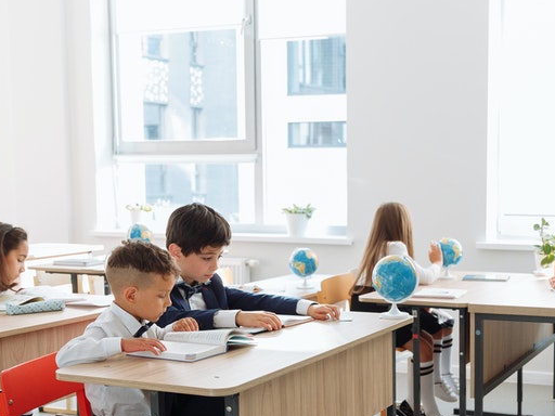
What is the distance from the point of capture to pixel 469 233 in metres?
5.37

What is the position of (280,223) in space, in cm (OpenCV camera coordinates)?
(3, 11, 635)

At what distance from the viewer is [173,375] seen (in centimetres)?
207

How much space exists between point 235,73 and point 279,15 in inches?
20.1

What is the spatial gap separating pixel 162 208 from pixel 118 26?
1367 mm

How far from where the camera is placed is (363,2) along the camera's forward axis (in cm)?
566

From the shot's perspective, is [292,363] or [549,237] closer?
[292,363]

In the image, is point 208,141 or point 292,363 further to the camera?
point 208,141

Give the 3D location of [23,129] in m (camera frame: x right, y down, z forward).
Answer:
(-1.87, -0.57, 6.99)

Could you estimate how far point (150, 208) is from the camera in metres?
6.11

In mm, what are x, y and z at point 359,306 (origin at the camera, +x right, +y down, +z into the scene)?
(374, 447, 4055)

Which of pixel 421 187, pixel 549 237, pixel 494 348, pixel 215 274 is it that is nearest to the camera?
pixel 215 274

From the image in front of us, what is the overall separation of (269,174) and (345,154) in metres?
0.62

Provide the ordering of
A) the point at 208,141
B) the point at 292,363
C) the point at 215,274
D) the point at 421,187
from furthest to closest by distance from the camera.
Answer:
the point at 208,141 → the point at 421,187 → the point at 215,274 → the point at 292,363

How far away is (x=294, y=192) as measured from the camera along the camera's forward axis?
6.29 meters

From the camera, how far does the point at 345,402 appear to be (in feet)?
8.57

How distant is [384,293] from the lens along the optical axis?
292 cm

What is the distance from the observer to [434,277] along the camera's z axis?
13.5 ft

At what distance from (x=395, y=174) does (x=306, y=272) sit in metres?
1.62

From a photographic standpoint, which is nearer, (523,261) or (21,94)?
(523,261)

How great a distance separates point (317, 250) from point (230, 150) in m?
1.05

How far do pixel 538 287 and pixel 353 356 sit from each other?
5.12ft

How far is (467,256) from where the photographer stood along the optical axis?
212 inches
